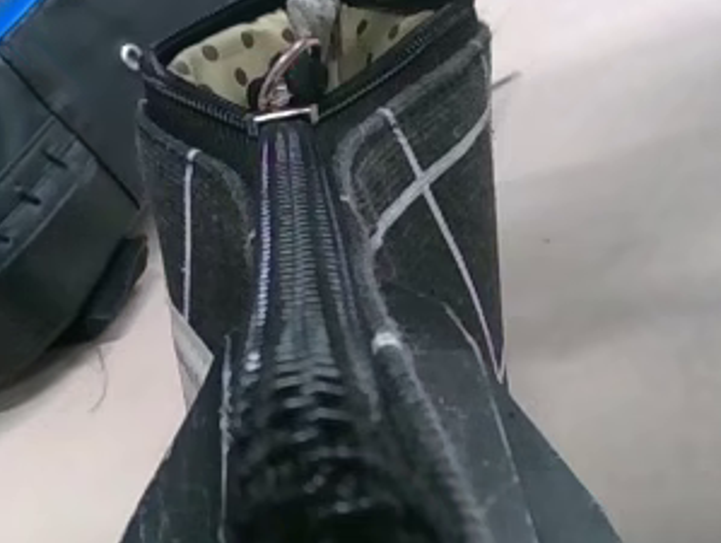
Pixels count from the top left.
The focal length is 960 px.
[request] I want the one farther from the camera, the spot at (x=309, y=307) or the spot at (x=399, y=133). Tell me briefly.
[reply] The spot at (x=399, y=133) is further.
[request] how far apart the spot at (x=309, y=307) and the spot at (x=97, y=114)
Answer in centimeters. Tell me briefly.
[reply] 36.0 centimetres or so.
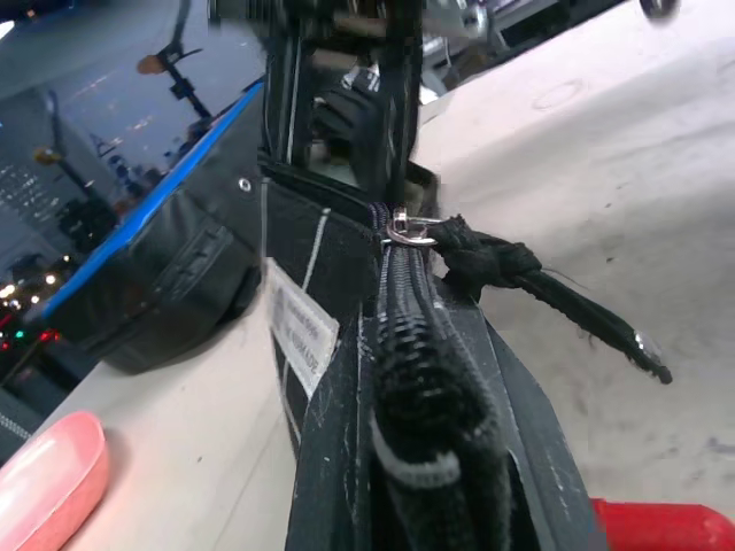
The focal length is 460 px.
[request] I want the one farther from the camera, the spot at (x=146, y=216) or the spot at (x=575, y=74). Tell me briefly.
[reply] The spot at (x=575, y=74) is further.
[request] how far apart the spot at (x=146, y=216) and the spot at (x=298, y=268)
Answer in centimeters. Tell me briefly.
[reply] 28.9 centimetres or so.
